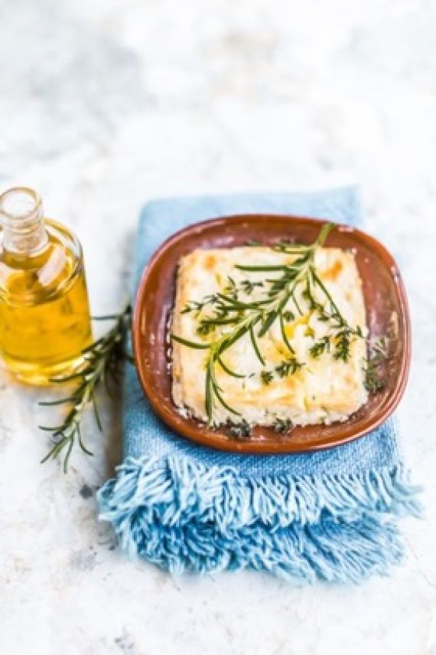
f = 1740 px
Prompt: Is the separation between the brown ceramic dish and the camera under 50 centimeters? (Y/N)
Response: N

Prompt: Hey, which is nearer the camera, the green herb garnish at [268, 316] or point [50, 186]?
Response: the green herb garnish at [268, 316]

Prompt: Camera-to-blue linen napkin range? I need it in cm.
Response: 93.2 centimeters

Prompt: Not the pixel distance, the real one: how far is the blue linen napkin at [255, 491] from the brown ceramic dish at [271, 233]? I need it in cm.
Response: 17.1 centimeters

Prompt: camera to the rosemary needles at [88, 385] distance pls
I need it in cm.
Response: 97.8 centimeters

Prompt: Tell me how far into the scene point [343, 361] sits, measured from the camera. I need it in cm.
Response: 95.0 centimeters

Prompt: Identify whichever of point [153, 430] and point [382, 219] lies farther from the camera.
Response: point [382, 219]

